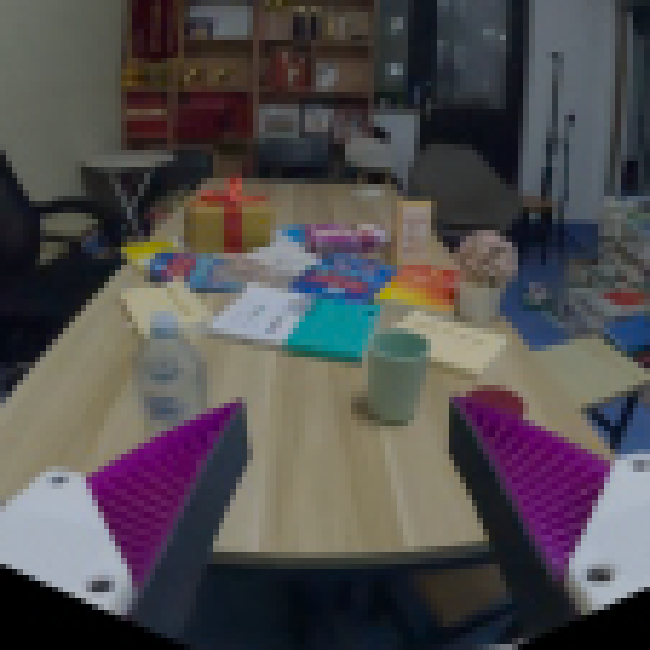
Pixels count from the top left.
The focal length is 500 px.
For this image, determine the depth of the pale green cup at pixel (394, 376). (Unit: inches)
The pale green cup at pixel (394, 376) sits about 24.3 in away.
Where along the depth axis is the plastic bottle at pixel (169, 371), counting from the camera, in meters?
Depth: 0.446 m.
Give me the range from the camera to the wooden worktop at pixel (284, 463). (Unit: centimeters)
It's roughly 58.6 cm from the lens.
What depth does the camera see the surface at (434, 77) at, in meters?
I'd estimate 3.403 m.
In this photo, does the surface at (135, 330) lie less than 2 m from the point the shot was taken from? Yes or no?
Yes.
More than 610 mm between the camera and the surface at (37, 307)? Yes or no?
Yes.
